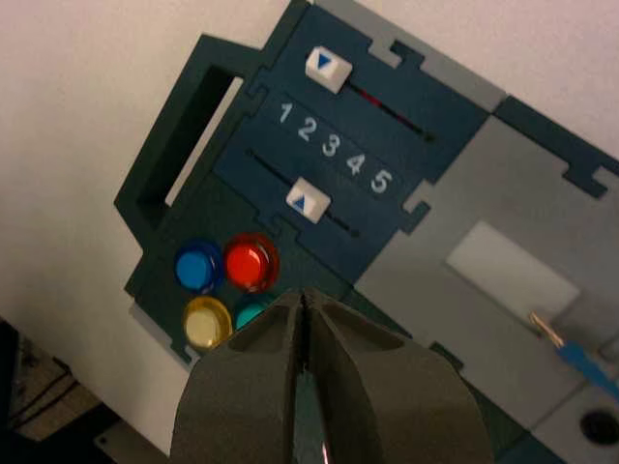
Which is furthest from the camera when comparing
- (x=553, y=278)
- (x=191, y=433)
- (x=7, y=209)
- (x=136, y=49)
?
(x=7, y=209)

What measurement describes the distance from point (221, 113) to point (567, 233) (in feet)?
0.725

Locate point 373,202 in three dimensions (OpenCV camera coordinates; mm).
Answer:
(30, -14, 201)

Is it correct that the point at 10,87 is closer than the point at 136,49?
No

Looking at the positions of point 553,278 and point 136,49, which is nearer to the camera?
point 553,278

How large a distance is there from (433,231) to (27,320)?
424 millimetres

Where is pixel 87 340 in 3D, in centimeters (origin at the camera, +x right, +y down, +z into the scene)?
(-21.6, 10.6, 38.3)

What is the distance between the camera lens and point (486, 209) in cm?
18.7

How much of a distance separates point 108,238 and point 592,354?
0.355 meters

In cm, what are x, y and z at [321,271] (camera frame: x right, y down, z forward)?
(0.6, 2.0, 21.2)

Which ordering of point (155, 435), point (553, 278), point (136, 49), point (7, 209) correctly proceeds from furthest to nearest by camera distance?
point (7, 209) → point (155, 435) → point (136, 49) → point (553, 278)

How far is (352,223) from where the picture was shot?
0.672 ft

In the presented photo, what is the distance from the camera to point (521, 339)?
0.188 metres

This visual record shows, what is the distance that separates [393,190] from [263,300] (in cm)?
9.0

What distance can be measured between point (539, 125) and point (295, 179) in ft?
0.360

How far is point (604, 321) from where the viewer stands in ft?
0.582

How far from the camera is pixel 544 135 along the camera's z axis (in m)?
0.177

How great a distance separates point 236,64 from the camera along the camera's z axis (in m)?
0.216

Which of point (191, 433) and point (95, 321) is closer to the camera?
point (191, 433)

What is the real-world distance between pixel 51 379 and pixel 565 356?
0.450 metres

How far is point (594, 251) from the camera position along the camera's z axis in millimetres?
176

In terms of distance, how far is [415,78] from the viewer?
0.189 metres

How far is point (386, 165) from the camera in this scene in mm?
197
